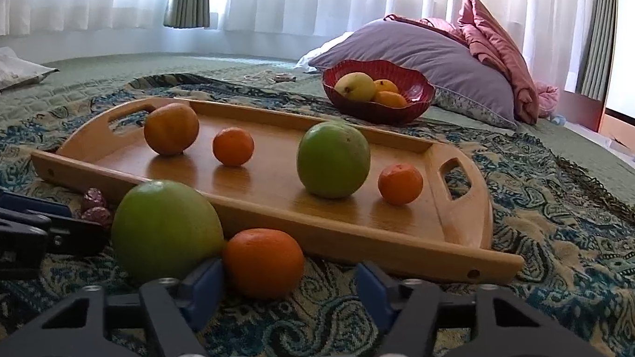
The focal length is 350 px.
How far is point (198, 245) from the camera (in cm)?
14.0
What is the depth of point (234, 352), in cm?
13.1
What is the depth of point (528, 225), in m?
0.250
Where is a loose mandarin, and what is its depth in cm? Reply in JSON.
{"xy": [264, 261], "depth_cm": 15.2}
